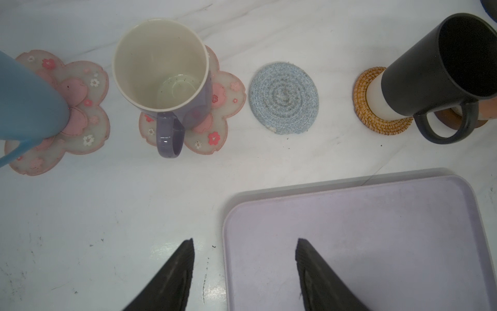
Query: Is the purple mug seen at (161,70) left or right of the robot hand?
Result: left
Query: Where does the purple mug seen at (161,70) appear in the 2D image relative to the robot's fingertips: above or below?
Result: above
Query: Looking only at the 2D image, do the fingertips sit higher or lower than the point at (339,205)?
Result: lower
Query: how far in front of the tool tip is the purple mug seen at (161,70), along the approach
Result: about 7.0 inches
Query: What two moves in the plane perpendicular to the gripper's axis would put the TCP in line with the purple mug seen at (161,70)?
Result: left by 4.2 inches, up by 2.9 inches
